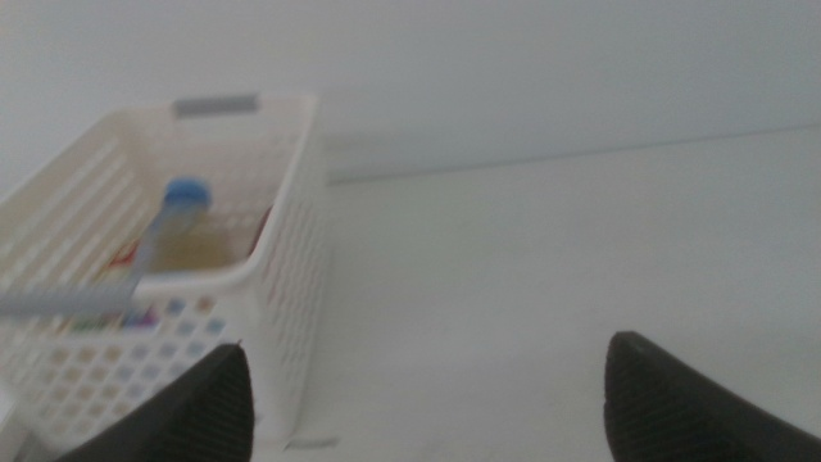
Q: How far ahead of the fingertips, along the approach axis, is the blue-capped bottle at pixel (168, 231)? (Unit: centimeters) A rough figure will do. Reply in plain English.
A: Only counting the approach direction, the blue-capped bottle at pixel (168, 231) is forward of the fingertip plane by 33 centimetres.
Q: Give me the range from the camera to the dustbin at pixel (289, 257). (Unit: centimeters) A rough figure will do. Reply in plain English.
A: The photo places the dustbin at pixel (289, 257) at a depth of 36 centimetres.
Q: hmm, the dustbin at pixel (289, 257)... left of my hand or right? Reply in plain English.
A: In the photo, the dustbin at pixel (289, 257) is found to the left of the gripper.
